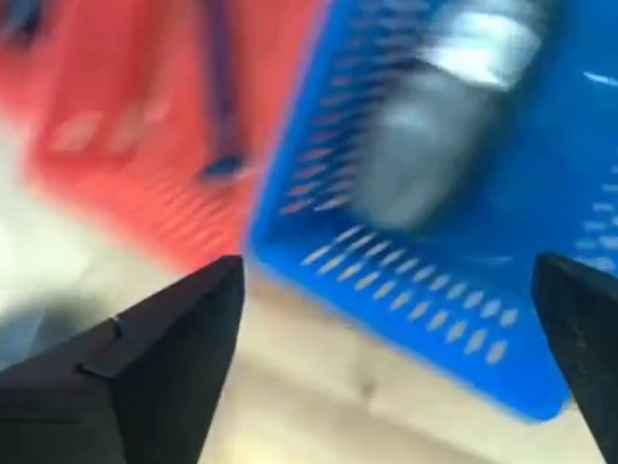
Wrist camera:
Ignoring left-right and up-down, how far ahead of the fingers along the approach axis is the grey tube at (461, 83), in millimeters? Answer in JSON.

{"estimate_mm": 67}

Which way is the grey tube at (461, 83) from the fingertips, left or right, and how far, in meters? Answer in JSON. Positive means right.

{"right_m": 0.024}

